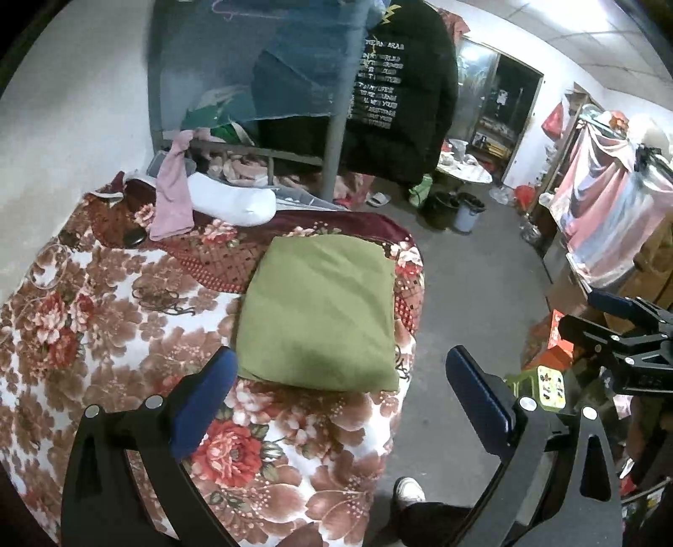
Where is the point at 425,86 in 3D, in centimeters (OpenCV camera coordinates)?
(24.9, -56.1, 58.0)

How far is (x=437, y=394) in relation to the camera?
1110 millimetres

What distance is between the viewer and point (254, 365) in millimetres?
452

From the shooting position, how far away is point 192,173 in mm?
864

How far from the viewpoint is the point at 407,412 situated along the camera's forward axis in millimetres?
1035

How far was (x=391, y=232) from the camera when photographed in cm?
76.8

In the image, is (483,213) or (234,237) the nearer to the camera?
(234,237)

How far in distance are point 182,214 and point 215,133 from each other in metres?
0.39

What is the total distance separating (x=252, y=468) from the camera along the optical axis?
0.36 metres

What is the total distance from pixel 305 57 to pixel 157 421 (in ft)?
2.83

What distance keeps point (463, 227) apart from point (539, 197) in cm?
129.9

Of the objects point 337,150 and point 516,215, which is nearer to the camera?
point 337,150

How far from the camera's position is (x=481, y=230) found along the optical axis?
2341 mm

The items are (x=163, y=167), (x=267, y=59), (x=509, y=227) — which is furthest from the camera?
(x=509, y=227)

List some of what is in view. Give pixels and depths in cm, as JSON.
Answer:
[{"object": "folded green garment", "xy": [320, 312], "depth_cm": 54.1}]

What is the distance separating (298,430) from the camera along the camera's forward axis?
43.0 cm

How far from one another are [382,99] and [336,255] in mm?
512

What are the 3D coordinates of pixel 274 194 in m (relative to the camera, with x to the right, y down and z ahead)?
(-0.221, -0.279, 0.819)
